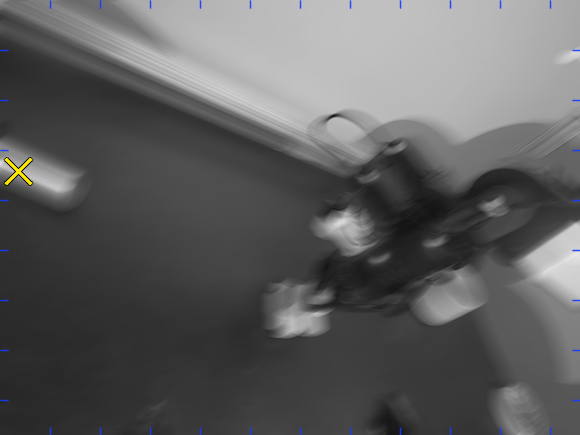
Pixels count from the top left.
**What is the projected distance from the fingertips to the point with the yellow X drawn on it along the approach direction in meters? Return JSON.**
{"answer_m": 0.253}

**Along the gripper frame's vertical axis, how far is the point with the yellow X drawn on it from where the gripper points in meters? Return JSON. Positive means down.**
{"down_m": -0.017}

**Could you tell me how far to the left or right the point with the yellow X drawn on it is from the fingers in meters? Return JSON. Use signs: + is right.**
{"right_m": -0.276}

